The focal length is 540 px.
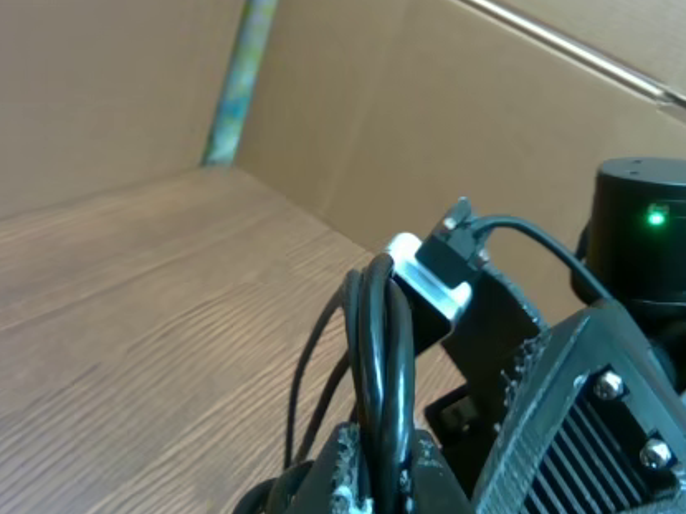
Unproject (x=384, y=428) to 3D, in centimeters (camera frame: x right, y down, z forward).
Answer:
(0.7, 2.6, 8.2)

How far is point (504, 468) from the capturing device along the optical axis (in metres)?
0.13

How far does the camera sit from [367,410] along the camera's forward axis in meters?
0.09

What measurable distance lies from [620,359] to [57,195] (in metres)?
0.78

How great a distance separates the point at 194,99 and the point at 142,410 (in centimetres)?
52.7

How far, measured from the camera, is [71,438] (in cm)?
50.4

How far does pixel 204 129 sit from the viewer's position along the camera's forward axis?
950 mm

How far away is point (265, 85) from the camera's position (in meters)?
0.97

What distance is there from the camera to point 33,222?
72.5 centimetres

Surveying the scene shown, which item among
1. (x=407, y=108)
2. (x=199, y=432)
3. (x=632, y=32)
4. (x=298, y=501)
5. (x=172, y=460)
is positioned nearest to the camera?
(x=298, y=501)

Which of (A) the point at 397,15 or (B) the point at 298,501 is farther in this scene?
(A) the point at 397,15

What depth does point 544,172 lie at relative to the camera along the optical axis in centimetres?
77.2

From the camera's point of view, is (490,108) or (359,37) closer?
(490,108)

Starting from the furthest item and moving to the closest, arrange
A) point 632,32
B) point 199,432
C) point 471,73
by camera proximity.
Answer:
point 471,73, point 632,32, point 199,432

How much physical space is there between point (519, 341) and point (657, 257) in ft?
0.23

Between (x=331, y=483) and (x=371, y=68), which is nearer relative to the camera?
(x=331, y=483)

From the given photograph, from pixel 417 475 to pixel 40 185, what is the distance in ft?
2.56

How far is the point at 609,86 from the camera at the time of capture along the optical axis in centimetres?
69.3

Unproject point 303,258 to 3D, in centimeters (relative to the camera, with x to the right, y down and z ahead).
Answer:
(-6.1, 0.3, 87.2)

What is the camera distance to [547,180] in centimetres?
77.3

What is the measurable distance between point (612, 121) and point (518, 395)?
686mm

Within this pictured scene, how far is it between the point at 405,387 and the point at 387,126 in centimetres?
82.1

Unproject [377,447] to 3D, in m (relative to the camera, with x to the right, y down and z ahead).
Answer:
(0.005, 0.029, 0.081)
